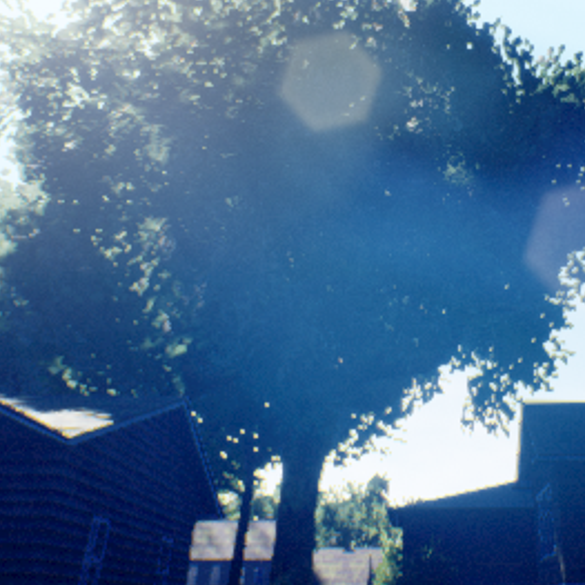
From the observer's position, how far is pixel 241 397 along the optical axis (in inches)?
1384

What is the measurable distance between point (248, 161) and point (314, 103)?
4556mm

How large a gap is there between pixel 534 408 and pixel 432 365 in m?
7.07

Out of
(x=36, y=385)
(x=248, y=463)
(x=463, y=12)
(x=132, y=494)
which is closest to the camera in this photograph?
(x=132, y=494)

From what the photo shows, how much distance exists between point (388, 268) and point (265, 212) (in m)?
5.27

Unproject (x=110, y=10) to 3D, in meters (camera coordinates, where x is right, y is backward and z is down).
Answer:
(-6.20, -24.83, -9.81)

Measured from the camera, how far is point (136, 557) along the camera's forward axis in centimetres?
2022

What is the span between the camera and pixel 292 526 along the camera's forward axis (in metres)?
30.2

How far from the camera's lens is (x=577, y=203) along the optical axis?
2778 centimetres

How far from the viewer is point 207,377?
28419mm

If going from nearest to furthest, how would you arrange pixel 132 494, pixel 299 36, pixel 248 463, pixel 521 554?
1. pixel 132 494
2. pixel 299 36
3. pixel 521 554
4. pixel 248 463

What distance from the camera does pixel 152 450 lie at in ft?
67.8

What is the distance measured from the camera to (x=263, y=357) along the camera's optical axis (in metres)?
27.7

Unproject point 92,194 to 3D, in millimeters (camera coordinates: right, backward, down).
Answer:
(-7048, -27711, -3820)

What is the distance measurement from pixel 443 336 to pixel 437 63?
40.2 ft

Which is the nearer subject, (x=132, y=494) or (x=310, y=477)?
(x=132, y=494)

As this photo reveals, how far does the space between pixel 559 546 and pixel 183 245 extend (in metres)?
18.3

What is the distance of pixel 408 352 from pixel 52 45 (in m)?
18.7

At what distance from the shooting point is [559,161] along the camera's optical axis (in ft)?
96.5

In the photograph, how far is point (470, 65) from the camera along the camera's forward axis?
2815 cm

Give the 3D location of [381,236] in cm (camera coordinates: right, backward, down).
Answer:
(363, -2884, -234)

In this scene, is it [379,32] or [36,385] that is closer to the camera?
[379,32]

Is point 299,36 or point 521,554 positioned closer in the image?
point 299,36
